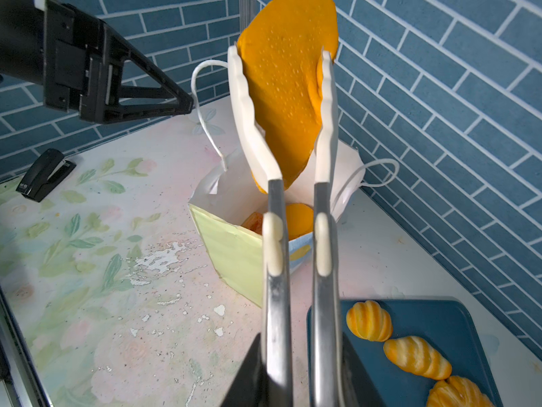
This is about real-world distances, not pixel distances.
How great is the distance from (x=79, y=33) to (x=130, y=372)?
0.438 meters

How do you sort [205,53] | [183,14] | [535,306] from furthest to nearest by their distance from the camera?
1. [205,53]
2. [183,14]
3. [535,306]

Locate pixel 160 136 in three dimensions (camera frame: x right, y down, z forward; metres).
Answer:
(-0.290, -0.166, 0.665)

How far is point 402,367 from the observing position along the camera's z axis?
390 mm

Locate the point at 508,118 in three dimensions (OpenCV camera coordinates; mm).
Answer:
(381, -128, 328)

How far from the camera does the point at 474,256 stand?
0.471 meters

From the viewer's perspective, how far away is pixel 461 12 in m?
0.324

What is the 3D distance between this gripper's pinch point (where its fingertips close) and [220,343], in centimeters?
39.3

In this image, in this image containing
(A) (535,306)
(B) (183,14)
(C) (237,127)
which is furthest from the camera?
(B) (183,14)

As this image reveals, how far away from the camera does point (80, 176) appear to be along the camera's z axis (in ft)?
1.898

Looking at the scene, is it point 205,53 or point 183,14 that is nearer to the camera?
point 183,14

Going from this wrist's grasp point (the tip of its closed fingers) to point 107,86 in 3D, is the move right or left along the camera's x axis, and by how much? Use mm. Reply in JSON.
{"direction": "left", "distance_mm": 134}

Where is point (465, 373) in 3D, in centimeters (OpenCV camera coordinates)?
(39.9, 32.6, 40.9)

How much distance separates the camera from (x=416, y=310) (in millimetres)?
466

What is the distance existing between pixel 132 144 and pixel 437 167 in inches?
28.72

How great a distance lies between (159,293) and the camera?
462 millimetres

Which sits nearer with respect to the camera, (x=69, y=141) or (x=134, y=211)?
(x=134, y=211)

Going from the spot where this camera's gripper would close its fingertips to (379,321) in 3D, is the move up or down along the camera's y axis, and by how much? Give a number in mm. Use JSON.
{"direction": "down", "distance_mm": 155}

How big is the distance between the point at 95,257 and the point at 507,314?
2.977ft

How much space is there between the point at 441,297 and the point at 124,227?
2.387 feet

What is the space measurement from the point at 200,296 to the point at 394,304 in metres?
0.411

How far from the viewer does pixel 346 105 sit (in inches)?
22.13

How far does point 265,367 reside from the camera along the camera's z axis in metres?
0.070

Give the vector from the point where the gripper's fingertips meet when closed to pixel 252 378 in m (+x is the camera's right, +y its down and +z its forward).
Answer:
(-0.016, -0.005, -0.023)

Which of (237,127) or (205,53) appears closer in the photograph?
(237,127)

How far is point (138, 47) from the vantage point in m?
0.591

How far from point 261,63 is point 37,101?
2.098 ft
